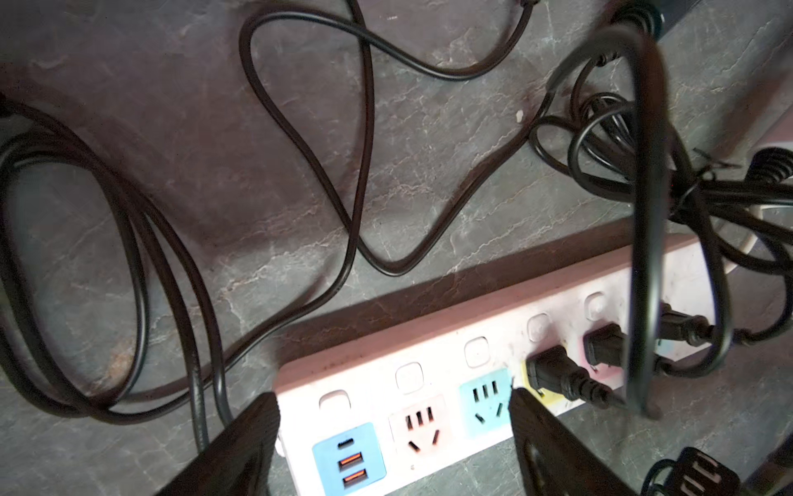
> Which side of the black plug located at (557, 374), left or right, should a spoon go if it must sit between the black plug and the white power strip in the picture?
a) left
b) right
a
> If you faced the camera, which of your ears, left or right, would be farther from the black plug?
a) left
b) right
b
